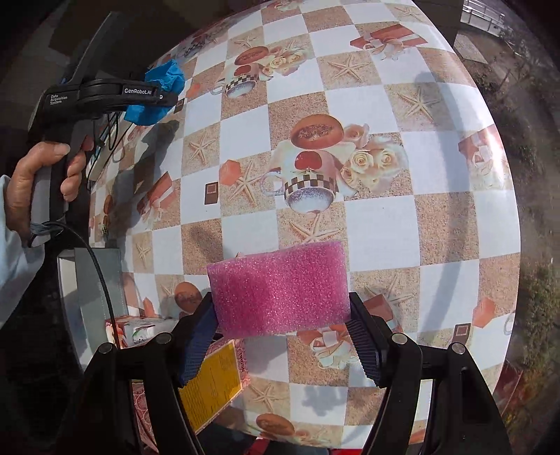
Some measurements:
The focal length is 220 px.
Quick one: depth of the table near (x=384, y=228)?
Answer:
6.9 in
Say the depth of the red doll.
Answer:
can't see any red doll
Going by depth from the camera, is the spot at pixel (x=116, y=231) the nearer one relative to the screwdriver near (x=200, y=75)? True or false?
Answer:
not in this picture
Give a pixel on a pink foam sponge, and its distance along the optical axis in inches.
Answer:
(x=280, y=290), 3.9 in
